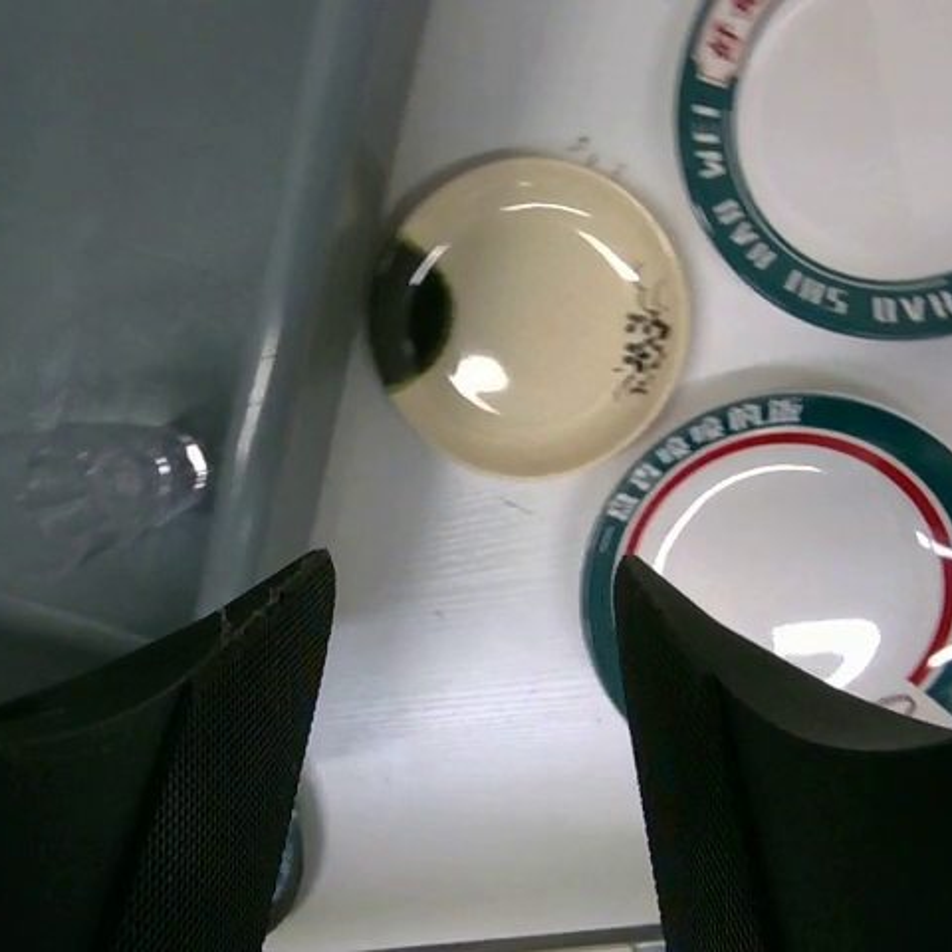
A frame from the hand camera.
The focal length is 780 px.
(1) Estimate the plate at column 530, row 312's real width, not how big it looks in the image. Answer in cm. Reply in plain English.
Solution: 15.1 centimeters
(2) Depth to the plate at column 530, row 312, please. Answer in cm. Reply in plain English.
Solution: Roughly 38.1 centimeters.
